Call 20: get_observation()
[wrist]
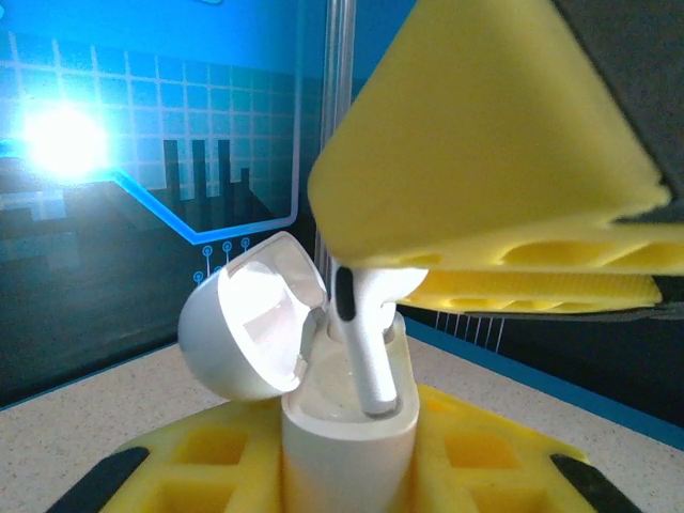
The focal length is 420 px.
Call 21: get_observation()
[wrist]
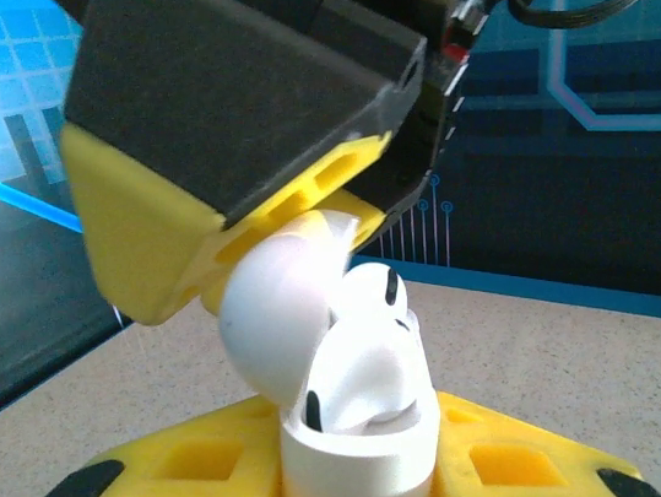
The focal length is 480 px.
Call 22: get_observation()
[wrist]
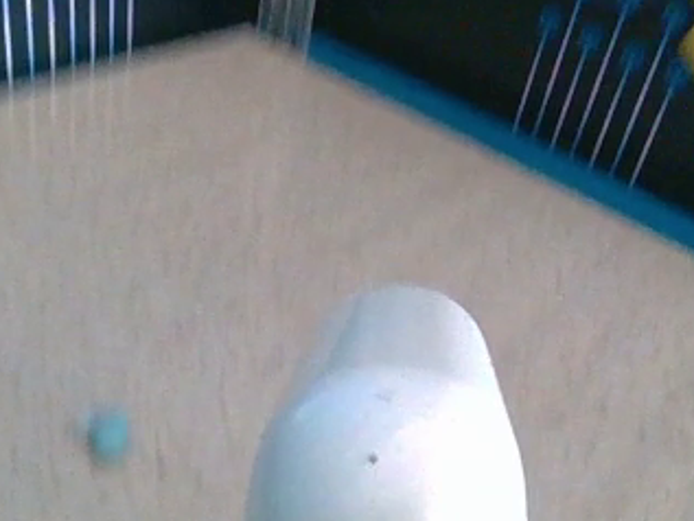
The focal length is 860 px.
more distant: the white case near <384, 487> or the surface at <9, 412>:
The surface at <9, 412>.
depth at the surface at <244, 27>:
81 centimetres.
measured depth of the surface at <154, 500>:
35 centimetres.
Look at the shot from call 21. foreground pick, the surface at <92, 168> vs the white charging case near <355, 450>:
The white charging case near <355, 450>.
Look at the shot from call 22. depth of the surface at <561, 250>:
56 centimetres.
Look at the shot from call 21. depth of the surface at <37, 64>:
56 centimetres.
